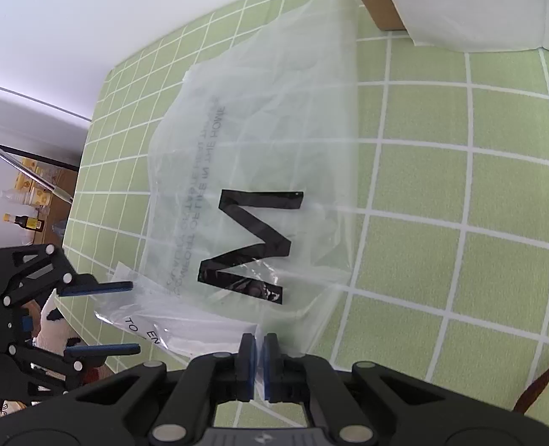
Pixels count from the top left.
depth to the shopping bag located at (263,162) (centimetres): 21.3
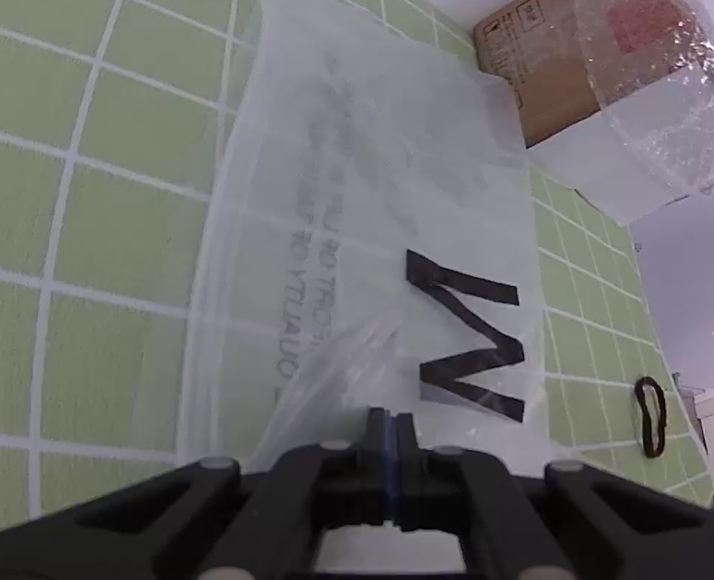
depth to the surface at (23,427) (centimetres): 10.9
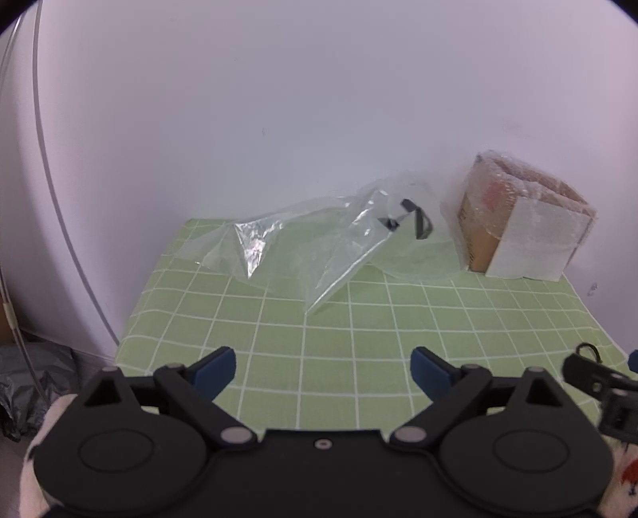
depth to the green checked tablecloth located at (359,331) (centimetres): 25.9
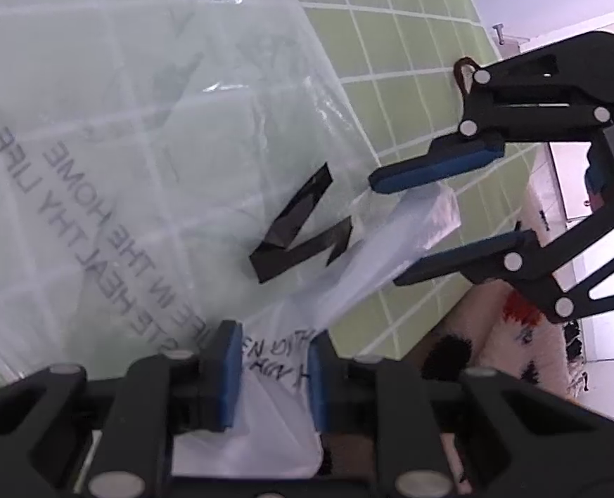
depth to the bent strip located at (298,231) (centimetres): 20.4
